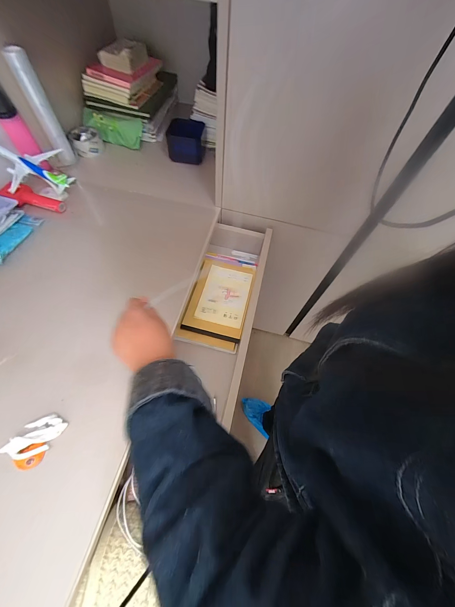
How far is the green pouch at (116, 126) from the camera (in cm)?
78.4
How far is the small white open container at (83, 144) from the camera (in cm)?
76.3
